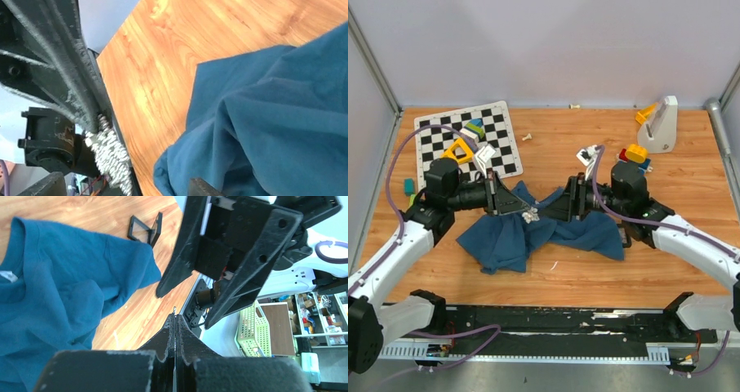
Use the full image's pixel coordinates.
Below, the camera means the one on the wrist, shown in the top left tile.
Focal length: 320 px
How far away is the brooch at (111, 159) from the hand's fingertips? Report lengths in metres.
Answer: Approx. 0.014 m
